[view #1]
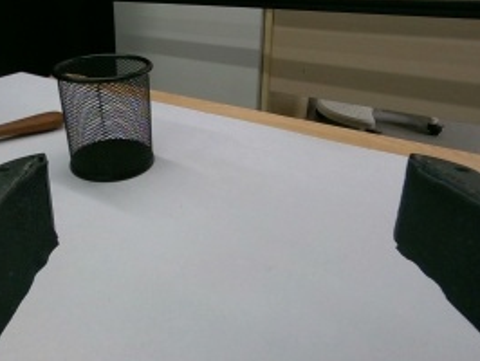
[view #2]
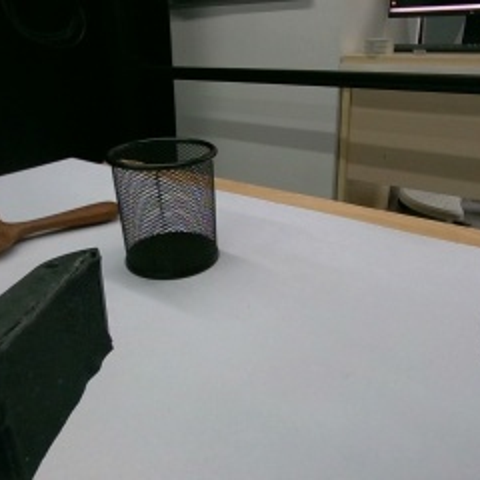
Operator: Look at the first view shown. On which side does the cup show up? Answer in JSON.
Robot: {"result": "left"}
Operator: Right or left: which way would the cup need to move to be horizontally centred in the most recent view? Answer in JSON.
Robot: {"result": "right"}
